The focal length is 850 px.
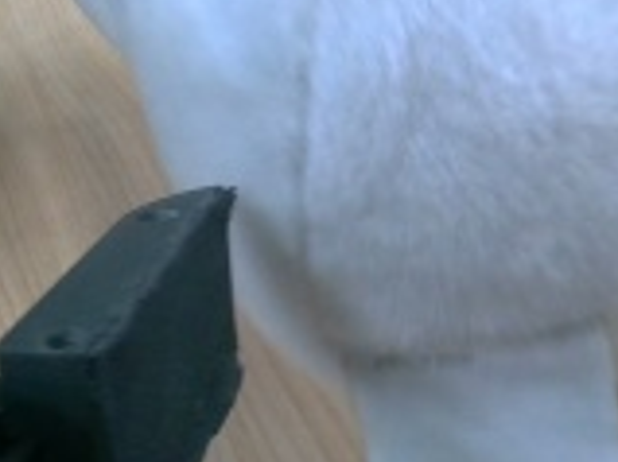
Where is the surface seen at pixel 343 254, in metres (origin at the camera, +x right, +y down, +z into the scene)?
(0.006, 0.004, 0.133)

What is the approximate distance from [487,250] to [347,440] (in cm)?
11.8

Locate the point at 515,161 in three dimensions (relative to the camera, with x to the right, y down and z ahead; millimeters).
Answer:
(30, -10, 119)

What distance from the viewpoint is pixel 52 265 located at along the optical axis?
0.317m

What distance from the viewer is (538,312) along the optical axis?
0.128 m

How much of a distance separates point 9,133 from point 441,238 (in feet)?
1.012

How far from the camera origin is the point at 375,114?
0.123m

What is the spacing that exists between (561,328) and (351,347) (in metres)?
0.034

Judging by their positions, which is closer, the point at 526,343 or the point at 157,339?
the point at 157,339

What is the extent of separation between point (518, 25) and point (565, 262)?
36 mm

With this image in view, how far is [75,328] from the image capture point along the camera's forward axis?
2.84 inches

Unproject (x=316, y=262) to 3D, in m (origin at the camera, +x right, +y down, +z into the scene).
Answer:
(0.002, 0.005, 0.136)

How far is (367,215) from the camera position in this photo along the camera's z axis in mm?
129

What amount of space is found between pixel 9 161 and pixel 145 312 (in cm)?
32.2

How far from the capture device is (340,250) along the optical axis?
0.436ft

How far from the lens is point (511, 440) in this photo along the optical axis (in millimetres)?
131

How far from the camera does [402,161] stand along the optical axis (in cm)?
12.4

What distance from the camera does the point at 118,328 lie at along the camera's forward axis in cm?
7.2

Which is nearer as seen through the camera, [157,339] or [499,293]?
[157,339]

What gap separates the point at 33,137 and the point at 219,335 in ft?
1.027
